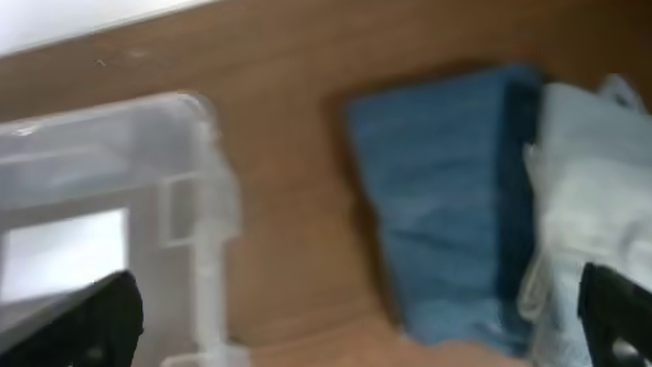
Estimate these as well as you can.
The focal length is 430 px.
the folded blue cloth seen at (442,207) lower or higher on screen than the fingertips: Higher.
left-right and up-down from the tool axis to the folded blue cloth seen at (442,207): Right by 8.5 cm / down by 13.3 cm.
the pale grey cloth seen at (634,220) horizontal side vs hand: Right.
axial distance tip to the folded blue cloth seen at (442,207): 23.7 cm.
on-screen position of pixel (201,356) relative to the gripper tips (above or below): Below.
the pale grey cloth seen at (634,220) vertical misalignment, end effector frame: Down by 12.1 cm.
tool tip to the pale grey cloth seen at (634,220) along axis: 20.0 cm.
